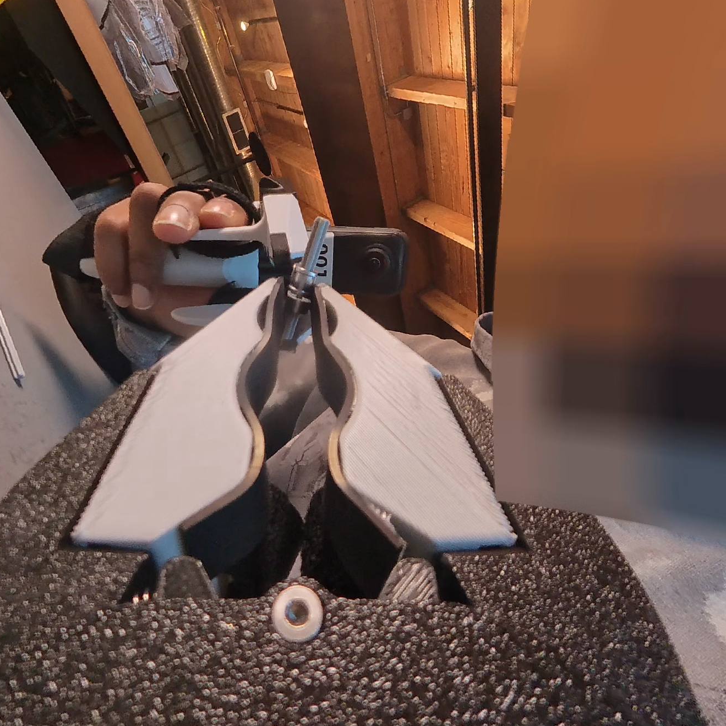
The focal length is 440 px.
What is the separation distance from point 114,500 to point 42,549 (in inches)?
0.43

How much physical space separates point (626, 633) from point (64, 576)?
72 millimetres

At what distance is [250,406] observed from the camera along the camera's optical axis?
0.086 m

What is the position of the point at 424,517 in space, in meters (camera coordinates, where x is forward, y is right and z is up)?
(0.071, 0.009, -0.023)

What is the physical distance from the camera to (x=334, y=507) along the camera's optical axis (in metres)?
0.078

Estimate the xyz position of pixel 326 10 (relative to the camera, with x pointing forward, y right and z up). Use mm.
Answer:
(3520, -322, 2966)

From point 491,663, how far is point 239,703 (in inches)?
1.07

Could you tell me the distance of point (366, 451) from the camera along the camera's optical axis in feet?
0.262

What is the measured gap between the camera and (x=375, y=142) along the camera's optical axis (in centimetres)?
419.7

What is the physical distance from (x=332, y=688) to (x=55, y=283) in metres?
0.358

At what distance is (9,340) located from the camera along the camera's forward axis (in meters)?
0.188

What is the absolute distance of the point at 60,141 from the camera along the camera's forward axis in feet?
1.808

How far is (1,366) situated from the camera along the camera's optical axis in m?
0.178

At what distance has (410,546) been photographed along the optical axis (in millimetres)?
68

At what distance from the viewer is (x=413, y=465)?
7.9cm

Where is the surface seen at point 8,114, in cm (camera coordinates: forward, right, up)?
(42.9, -39.8, 27.8)

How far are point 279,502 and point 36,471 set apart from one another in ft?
0.808
